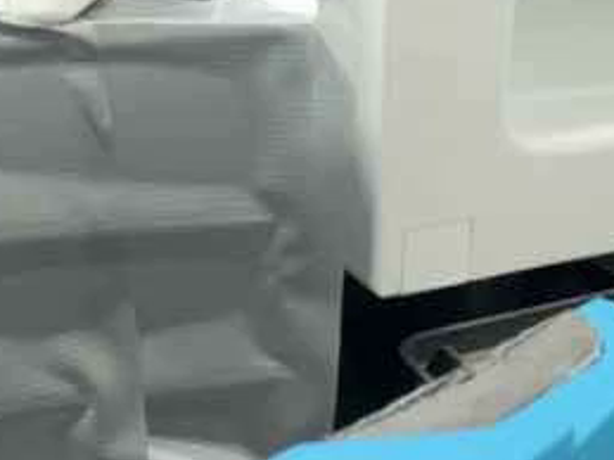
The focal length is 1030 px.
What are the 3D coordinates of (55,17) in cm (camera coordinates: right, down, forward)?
(-4.5, -3.9, 19.6)

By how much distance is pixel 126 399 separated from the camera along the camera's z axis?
0.761ft

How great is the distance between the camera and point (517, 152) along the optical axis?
0.25 m

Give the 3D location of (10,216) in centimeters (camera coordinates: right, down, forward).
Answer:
(-5.6, -0.3, 21.0)

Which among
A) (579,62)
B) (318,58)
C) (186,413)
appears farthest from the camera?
(579,62)

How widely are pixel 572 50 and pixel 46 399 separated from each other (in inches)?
8.38

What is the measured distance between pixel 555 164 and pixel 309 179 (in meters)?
0.07

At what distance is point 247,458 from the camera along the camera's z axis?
0.24 metres

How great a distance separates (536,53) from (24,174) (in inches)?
7.81

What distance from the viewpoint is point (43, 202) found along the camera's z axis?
210 mm

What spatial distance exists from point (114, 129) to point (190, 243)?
29 mm

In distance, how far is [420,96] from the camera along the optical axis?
0.23 meters

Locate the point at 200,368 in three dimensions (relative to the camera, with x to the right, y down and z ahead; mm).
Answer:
(-23, 30, 232)

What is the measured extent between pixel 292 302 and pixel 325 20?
0.06m

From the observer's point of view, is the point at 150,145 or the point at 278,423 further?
the point at 278,423

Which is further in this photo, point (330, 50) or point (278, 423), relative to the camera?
point (278, 423)

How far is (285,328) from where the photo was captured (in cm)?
23.1

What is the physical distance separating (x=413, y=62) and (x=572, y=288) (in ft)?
0.34

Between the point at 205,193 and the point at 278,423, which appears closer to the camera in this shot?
the point at 205,193

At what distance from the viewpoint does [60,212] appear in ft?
0.69

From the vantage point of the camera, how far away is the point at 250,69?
205 millimetres

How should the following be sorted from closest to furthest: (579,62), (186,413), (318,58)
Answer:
(318,58), (186,413), (579,62)

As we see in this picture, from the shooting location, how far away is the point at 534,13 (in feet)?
1.35
